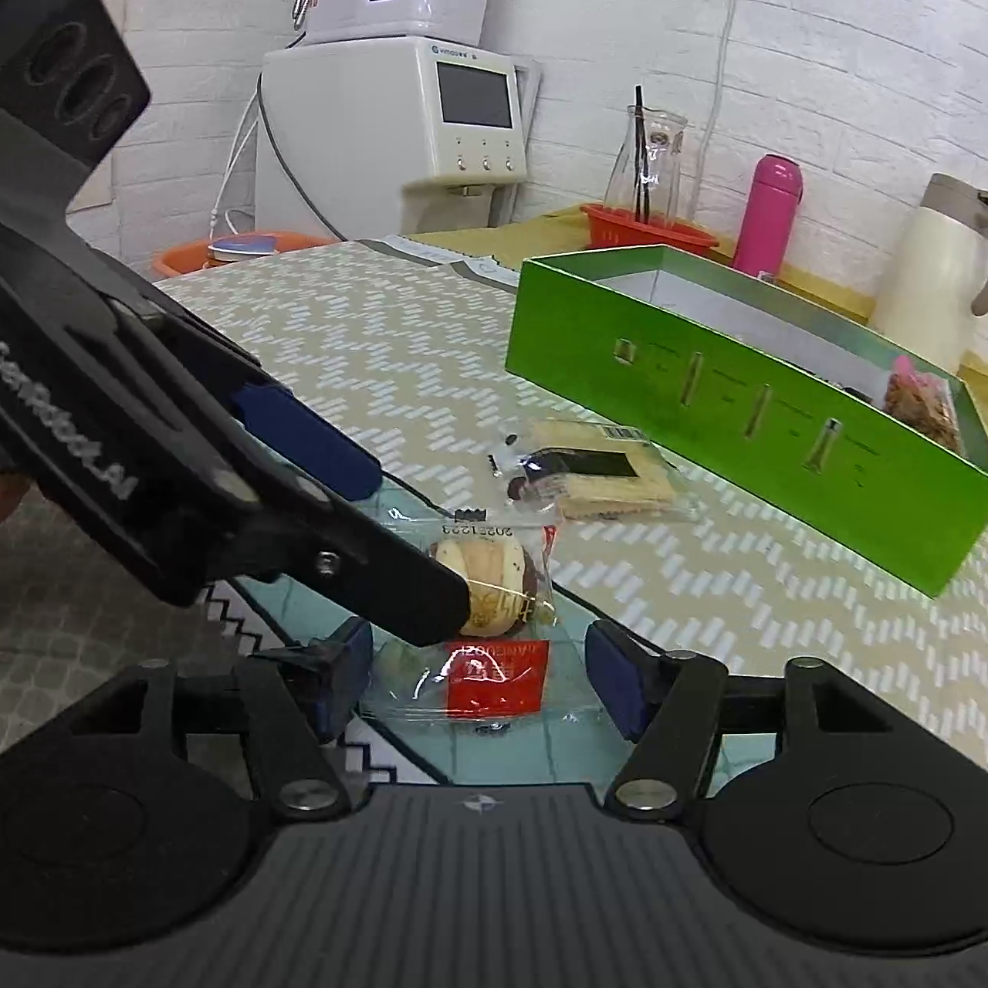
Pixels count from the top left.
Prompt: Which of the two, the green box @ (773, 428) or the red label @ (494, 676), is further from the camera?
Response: The green box is further away.

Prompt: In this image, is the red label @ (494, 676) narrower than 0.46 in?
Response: no

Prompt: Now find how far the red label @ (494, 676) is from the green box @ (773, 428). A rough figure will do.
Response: It comes to 0.19 m.

